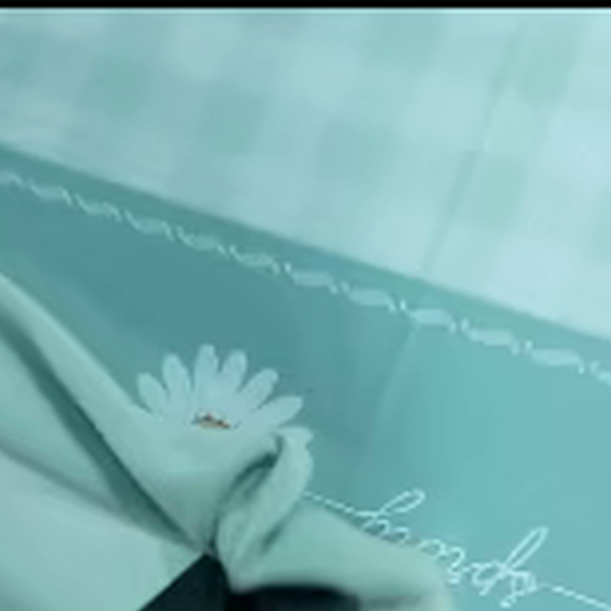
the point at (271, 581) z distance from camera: 0.168 m
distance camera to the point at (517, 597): 0.460 m
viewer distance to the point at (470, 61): 0.536 m
